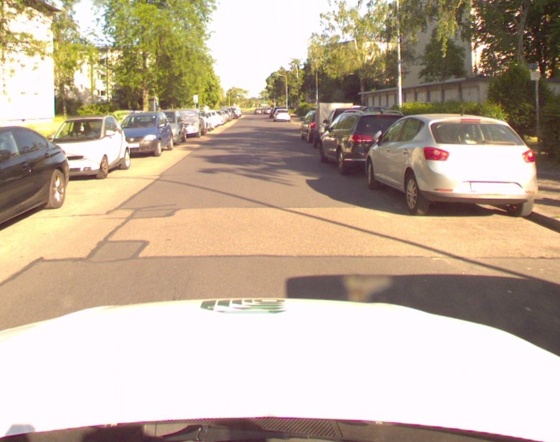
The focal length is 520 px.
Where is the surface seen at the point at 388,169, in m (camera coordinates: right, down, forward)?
(1.75, -0.84, 8.70)

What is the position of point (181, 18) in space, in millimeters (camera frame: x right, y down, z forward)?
(-11101, -22070, 54124)

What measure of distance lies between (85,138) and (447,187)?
8503mm

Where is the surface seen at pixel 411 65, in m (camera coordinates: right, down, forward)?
(16.49, -19.25, 64.62)

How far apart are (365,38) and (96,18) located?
97.5 feet

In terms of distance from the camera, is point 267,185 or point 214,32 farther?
point 214,32

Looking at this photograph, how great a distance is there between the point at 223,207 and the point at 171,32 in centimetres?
4704

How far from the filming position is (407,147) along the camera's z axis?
776 cm

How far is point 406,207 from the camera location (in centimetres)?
810

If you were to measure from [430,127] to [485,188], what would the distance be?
108 cm

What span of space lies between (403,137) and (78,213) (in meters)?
5.29

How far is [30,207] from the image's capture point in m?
7.37

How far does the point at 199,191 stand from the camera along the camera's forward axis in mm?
9589

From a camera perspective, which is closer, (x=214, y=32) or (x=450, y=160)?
(x=450, y=160)

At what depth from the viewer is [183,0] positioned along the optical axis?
169 feet

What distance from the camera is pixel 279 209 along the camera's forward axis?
788 centimetres

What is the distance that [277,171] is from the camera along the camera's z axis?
487 inches

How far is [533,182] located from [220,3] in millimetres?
52166

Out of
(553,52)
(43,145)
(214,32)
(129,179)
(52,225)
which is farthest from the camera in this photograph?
(214,32)

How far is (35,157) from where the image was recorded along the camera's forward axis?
756 centimetres

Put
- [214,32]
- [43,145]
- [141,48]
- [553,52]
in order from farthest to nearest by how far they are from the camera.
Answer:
[214,32]
[141,48]
[553,52]
[43,145]

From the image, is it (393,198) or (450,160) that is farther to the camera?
(393,198)

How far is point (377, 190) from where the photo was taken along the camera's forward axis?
32.6 feet
